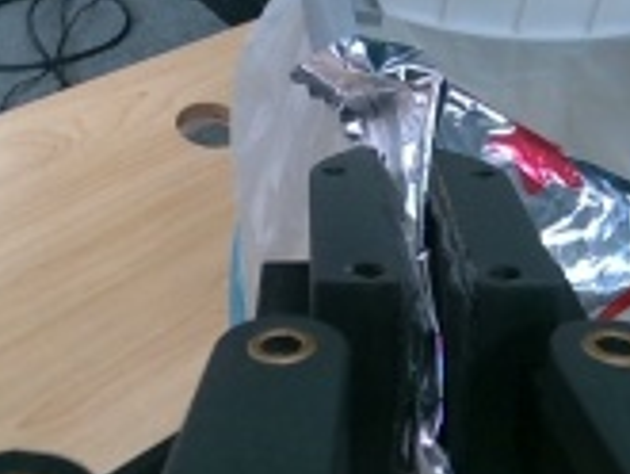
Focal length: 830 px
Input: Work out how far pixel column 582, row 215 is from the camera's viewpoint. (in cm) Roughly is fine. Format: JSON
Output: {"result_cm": 15}
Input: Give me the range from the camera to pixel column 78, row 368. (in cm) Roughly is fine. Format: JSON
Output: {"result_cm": 44}
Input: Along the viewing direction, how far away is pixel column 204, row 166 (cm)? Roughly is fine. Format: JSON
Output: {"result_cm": 56}
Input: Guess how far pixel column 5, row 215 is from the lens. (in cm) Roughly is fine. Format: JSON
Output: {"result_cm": 50}
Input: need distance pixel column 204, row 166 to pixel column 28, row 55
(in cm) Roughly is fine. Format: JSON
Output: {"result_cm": 115}
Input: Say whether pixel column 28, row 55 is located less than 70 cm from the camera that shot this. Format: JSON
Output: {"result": false}
